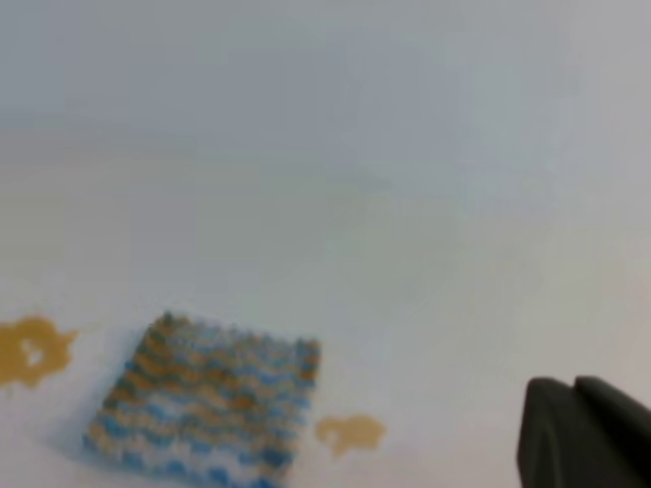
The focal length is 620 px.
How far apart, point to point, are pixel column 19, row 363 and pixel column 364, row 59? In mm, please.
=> approximately 356 mm
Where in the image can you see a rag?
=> column 209, row 402
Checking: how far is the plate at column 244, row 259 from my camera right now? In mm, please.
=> I can't answer that: there isn't a plate in the photo.
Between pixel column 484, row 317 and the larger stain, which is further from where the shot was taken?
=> pixel column 484, row 317
